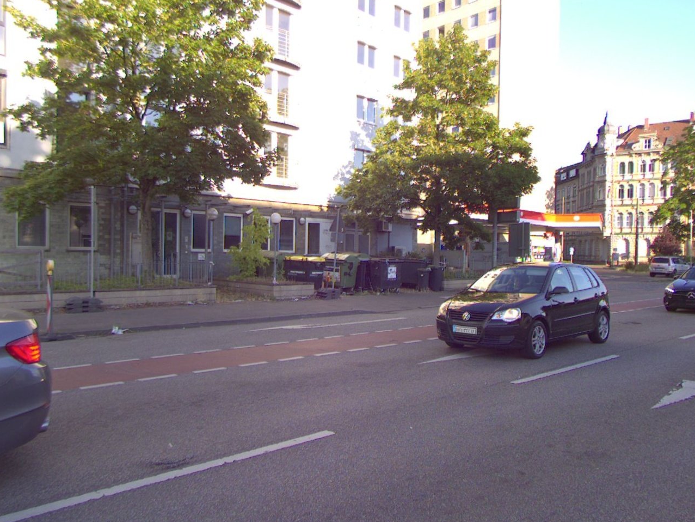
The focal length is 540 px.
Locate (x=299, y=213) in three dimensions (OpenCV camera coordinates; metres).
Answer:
(-2.35, -2.18, 25.86)

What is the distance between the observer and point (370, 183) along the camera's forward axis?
2259cm

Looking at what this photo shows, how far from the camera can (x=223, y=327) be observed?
12.0 m

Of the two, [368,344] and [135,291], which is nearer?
[368,344]

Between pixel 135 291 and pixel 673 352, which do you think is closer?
pixel 673 352

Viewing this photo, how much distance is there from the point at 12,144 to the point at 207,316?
988 centimetres

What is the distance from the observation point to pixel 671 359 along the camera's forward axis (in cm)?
817

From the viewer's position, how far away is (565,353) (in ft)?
28.2

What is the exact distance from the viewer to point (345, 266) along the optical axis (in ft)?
66.7

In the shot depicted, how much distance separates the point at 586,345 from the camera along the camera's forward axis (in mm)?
9539

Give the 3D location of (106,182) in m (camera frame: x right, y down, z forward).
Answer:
(-7.22, -2.26, 15.84)

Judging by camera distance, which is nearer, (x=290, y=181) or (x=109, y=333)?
(x=109, y=333)

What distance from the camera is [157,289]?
14.8 m

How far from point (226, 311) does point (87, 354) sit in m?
5.80

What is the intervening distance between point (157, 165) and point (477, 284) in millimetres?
10212

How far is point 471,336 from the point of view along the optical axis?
8.65 m

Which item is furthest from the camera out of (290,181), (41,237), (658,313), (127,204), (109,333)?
(290,181)

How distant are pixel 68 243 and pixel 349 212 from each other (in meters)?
12.1

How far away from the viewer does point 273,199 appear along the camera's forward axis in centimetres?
2474

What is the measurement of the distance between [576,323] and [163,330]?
8.08 meters

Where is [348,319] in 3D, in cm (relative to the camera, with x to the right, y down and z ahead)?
(2, 141, 1356)

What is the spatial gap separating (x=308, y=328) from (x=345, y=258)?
8.73 m

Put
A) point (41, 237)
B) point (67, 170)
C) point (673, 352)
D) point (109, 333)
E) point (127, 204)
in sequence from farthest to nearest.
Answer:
point (127, 204) > point (41, 237) > point (67, 170) > point (109, 333) > point (673, 352)
